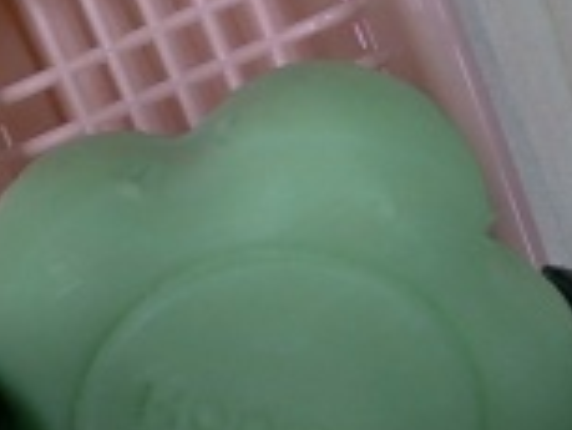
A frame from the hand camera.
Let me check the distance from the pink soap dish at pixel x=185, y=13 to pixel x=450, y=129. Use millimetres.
The Euclidean distance from the pink soap dish at pixel x=185, y=13 to pixel x=450, y=129 measures 80 millimetres.
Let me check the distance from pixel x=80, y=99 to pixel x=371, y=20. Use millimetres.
The Euclidean distance from pixel x=80, y=99 to pixel x=371, y=20 measures 50 millimetres.
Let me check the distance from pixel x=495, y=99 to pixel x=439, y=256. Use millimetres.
The Euclidean distance from pixel x=495, y=99 to pixel x=439, y=256 measures 98 millimetres.
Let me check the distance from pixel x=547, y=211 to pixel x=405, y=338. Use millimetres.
The Euclidean distance from pixel x=547, y=211 to pixel x=405, y=338 measures 104 millimetres.
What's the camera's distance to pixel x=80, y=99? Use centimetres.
In camera coordinates, pixel x=80, y=99 has a depth of 13.9 centimetres.
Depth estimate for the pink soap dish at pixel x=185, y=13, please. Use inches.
The depth of the pink soap dish at pixel x=185, y=13 is 5.6 inches.
